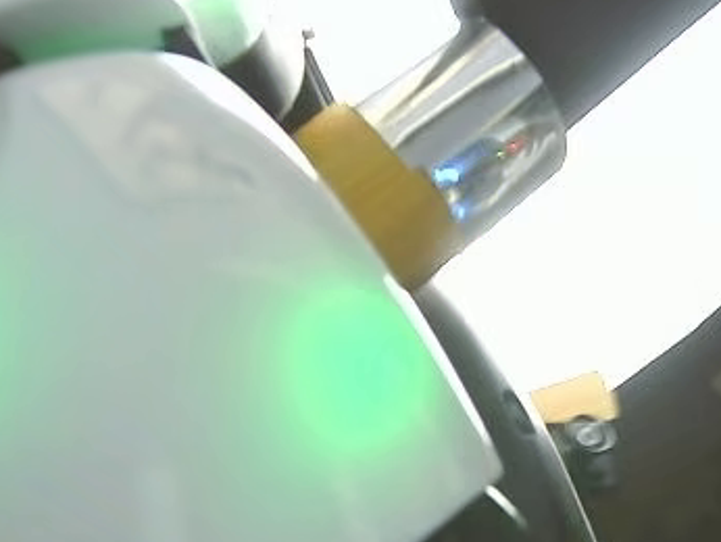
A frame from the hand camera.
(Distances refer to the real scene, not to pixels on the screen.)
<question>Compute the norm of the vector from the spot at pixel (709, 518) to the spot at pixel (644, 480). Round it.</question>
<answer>0.2 m</answer>
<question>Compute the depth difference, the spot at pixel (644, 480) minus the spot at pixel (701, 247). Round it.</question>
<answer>1.4 m</answer>
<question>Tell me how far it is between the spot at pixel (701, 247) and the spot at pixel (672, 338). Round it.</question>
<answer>0.1 m</answer>
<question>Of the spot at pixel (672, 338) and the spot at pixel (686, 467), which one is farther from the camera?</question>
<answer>The spot at pixel (686, 467)</answer>
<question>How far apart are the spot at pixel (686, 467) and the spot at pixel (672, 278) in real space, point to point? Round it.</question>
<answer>1.6 m</answer>
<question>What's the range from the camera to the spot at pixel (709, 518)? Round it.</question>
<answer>1.8 m</answer>
